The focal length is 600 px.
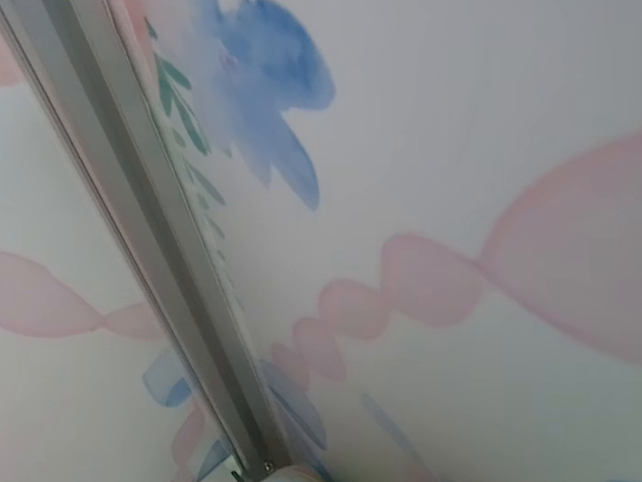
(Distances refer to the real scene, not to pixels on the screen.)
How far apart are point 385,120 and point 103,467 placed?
0.309 meters

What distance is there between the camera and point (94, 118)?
216mm

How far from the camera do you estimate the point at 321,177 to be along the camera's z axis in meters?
0.170

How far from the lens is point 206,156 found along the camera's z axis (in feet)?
0.735

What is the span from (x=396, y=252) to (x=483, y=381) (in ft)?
0.128

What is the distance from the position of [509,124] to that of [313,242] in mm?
94

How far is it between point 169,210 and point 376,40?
0.154 metres

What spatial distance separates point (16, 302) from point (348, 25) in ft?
0.692

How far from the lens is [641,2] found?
0.086m

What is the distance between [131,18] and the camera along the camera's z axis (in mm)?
202

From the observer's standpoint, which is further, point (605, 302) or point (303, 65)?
point (303, 65)

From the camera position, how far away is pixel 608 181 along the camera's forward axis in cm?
10.3

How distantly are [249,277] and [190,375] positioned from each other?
13.5 cm

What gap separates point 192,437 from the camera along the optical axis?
15.92 inches

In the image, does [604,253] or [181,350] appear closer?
[604,253]

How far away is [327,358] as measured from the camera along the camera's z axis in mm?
251

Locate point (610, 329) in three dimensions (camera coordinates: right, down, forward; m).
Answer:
(0.050, 0.016, 0.120)

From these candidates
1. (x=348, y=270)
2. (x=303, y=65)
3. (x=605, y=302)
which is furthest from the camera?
(x=348, y=270)

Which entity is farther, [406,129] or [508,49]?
[406,129]

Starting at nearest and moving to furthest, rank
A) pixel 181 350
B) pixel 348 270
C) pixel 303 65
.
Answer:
pixel 303 65
pixel 348 270
pixel 181 350

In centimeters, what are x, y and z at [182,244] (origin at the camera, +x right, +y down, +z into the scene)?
(-6.6, 0.2, 27.1)

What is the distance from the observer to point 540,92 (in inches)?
4.08

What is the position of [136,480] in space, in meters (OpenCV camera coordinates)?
(-0.127, 0.154, 0.381)
